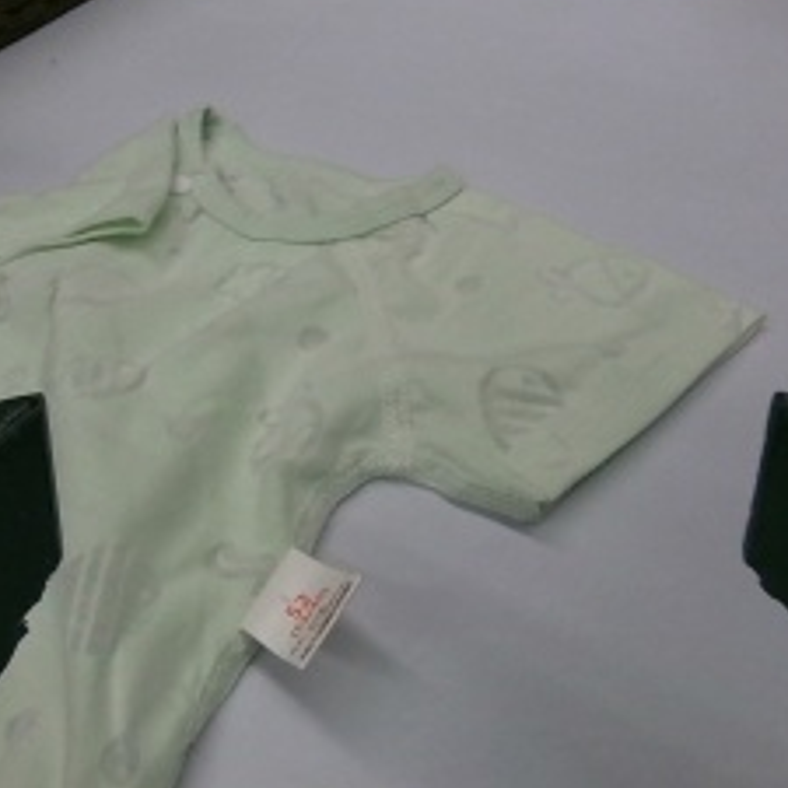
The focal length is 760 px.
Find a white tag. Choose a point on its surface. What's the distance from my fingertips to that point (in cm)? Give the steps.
Where the fingertips would meet: pixel (395, 415), depth: about 11.2 cm
White tag: pixel (295, 604), depth: about 15.8 cm
Ahead = object depth - fingertip depth = 15.8 - 11.2 = 4.6 cm
Right of the fingertips: about -1.7 cm
Down from the fingertips: about 4.2 cm
Straight-line distance = sqrt(ahead^2 + right^2 + down^2) = sqrt(4.6^2 + (-1.7)^2 + 4.2^2) = 6.5 cm
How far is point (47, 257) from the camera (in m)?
0.242
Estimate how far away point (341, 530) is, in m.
0.175
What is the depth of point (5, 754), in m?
0.150
